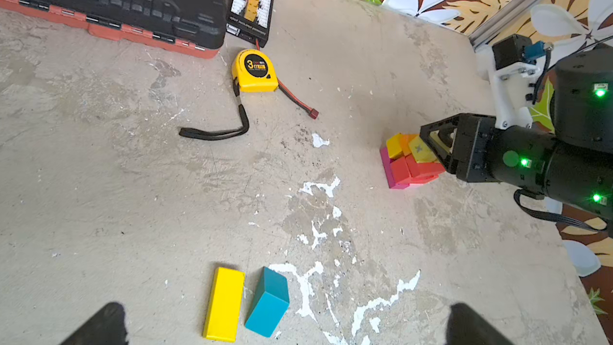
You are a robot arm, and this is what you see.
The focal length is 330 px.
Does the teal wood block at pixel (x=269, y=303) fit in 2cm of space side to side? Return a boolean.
False
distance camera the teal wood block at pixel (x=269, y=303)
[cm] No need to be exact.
~32cm
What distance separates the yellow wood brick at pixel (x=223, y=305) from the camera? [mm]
~307mm
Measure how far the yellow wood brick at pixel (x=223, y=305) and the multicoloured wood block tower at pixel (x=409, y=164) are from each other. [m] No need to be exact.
~0.30m
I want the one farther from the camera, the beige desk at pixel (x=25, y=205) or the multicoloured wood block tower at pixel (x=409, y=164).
The multicoloured wood block tower
